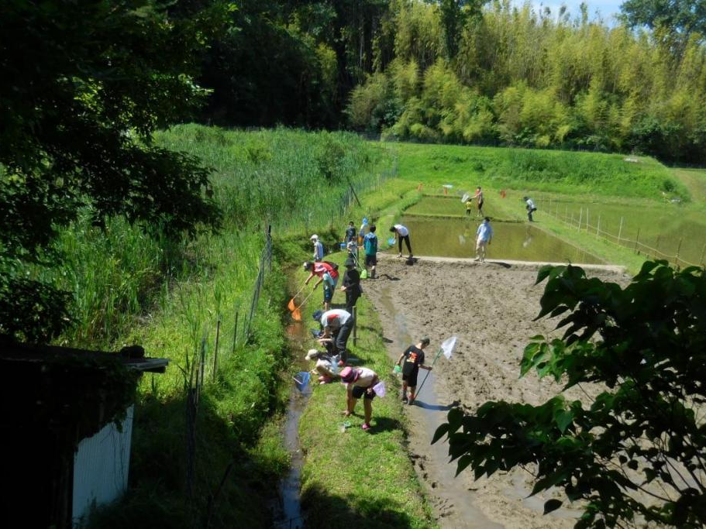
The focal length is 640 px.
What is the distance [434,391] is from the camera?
10.2m

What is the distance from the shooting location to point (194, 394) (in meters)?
6.30

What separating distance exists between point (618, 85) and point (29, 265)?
49592mm

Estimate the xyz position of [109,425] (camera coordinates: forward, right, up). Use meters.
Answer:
(5.62, -2.14, -1.42)

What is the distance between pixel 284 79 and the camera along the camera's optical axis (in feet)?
159

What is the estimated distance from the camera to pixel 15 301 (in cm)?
574

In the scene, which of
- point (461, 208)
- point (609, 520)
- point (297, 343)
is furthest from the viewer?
point (461, 208)

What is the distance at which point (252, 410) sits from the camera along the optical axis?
886 centimetres

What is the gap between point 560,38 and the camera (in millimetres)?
53537

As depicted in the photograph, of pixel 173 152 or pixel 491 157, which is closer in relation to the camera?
pixel 173 152

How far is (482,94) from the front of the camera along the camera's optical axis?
5170 centimetres

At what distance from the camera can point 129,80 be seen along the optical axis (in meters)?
5.72

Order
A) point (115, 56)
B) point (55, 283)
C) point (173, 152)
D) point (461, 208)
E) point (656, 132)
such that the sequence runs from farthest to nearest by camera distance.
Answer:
point (656, 132) > point (461, 208) > point (55, 283) > point (173, 152) > point (115, 56)

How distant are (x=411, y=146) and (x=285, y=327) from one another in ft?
107

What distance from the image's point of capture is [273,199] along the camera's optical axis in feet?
64.6

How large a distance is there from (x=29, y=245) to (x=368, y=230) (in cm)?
1209

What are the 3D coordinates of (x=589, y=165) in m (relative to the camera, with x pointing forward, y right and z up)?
(42.58, 15.59, 6.54)

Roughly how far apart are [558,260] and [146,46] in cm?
1608

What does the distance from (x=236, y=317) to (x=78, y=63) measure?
5.73 m

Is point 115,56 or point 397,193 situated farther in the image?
point 397,193

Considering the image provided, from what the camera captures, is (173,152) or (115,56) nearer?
(115,56)

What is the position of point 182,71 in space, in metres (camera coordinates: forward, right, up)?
(6.35, -1.69, 1.91)

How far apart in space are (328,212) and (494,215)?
9.61 metres
